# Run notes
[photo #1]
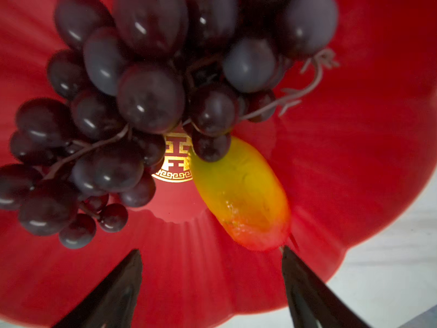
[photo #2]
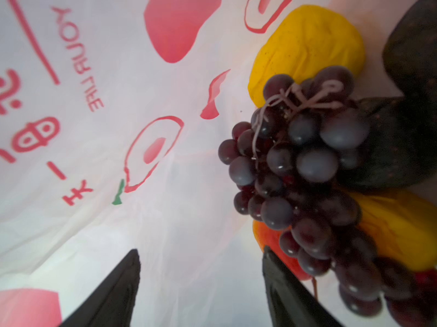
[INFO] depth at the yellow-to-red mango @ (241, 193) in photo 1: 3.6 inches
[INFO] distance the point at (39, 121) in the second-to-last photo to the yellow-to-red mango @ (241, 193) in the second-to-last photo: 3.5 inches
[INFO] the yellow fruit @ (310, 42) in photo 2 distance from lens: 4.7 inches
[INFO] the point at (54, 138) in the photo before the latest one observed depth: 2.8 inches
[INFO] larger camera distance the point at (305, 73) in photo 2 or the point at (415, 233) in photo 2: the point at (305, 73) in photo 2
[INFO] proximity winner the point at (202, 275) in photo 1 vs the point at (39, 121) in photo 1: the point at (39, 121) in photo 1
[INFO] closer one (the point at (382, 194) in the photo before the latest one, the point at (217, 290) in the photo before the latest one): the point at (382, 194) in the photo before the latest one
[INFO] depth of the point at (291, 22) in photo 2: 4.9 inches
